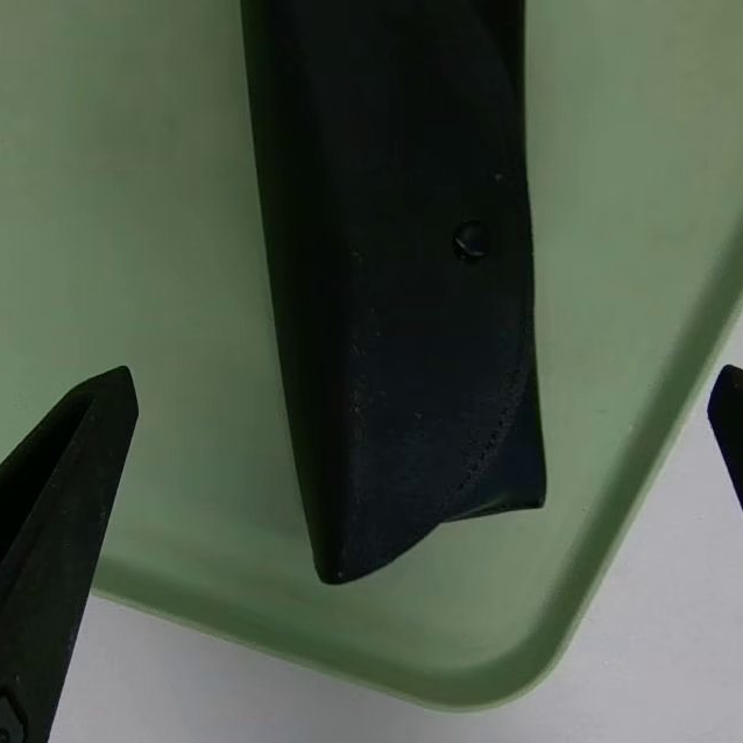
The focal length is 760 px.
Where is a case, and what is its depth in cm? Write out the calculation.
Position in the image: (401, 268)
Endpoints: (271, 293), (533, 281)
Span in pixels = √((533 − 271)² + (293 − 281)²) = 262 px
Real span ≈ 6.8 cm
Distance from the camera = focal length × real span / span in pixels = 760 × 6.8 / 262 = 19.7 cm
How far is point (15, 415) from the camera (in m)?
0.232
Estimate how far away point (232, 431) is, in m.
0.233
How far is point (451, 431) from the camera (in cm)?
19.8
